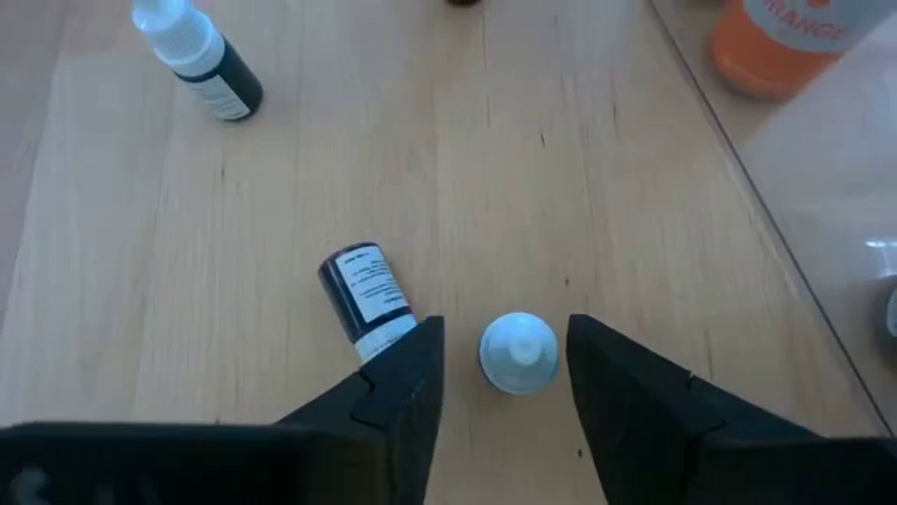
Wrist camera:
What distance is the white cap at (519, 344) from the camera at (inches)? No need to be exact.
about 4 in
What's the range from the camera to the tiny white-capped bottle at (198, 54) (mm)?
about 128 mm
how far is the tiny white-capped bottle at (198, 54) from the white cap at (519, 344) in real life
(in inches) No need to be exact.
about 5 in
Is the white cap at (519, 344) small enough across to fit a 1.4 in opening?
yes
